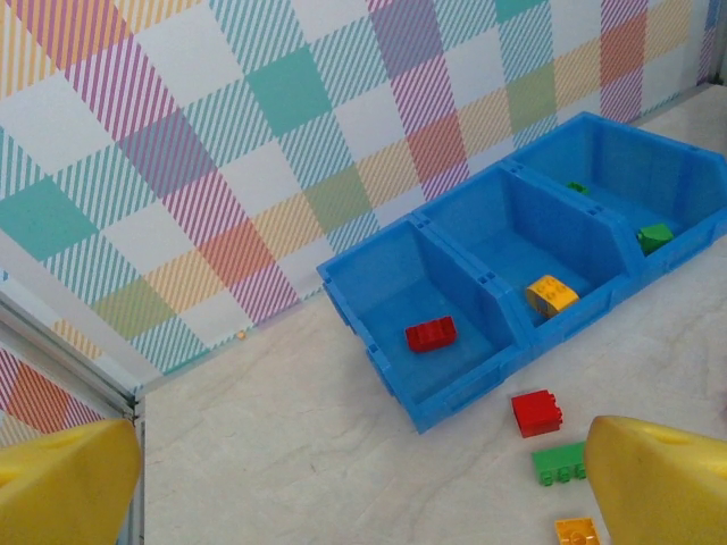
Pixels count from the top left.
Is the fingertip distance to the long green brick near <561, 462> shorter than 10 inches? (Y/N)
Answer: N
